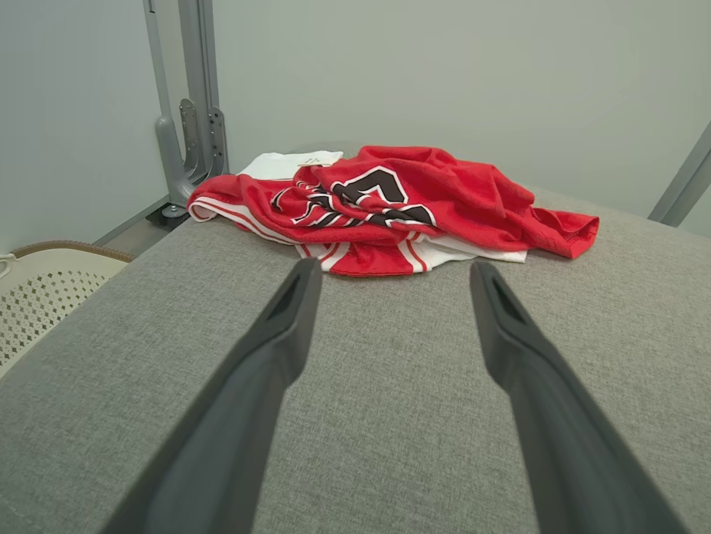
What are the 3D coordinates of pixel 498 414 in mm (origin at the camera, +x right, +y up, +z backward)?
(79, -82, -203)

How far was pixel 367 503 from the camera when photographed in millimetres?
170

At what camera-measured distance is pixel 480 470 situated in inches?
7.21

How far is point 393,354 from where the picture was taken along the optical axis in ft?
0.738

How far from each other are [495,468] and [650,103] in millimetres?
650

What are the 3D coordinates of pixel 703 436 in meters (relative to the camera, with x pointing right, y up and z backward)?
(0.204, -0.100, -0.199)

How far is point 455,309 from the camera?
0.254 meters

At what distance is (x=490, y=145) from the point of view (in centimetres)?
63.8

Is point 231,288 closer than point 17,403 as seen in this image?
No

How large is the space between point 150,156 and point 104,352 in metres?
0.542

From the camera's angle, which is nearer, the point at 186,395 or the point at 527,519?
the point at 527,519

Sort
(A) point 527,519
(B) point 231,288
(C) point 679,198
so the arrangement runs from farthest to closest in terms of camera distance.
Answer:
(C) point 679,198 → (B) point 231,288 → (A) point 527,519

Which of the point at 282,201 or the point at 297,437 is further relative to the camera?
the point at 282,201

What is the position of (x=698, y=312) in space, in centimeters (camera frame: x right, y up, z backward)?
(27.6, -3.8, -27.5)

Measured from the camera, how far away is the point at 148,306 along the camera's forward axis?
238 millimetres

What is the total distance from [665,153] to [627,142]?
74 millimetres

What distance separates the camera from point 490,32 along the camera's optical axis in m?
0.523

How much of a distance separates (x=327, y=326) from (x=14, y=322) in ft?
1.494

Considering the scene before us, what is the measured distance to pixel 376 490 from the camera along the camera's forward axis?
174 mm

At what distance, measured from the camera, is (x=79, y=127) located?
1.647 ft

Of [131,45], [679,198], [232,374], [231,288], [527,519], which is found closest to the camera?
[232,374]

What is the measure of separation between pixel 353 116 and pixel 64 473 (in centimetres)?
61.1

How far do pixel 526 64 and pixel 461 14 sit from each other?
0.413 ft
